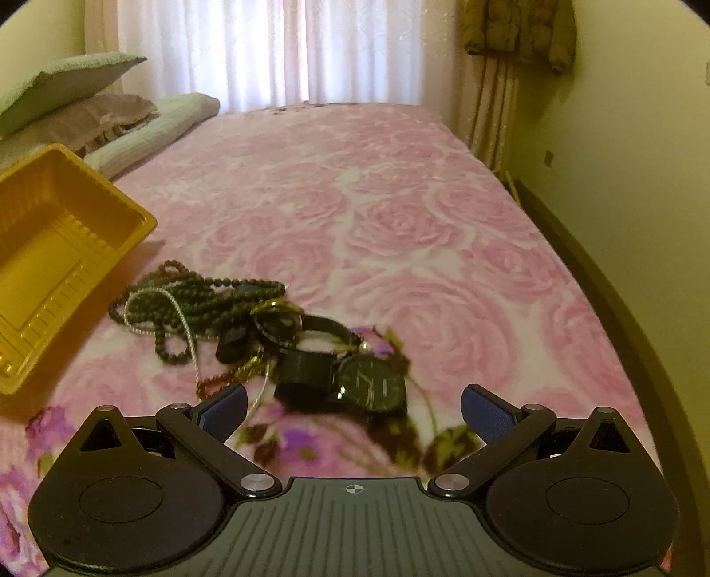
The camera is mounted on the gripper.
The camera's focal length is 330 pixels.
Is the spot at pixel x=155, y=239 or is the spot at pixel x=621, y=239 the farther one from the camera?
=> The spot at pixel x=621, y=239.
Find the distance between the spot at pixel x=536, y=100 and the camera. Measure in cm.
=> 147.8 centimetres.
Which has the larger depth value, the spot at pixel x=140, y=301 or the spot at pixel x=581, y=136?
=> The spot at pixel x=581, y=136.
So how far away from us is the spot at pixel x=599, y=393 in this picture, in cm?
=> 18.3 centimetres.
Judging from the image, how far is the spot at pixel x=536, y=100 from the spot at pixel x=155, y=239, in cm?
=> 209.9 centimetres.
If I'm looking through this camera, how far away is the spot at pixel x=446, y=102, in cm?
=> 157.4 centimetres.
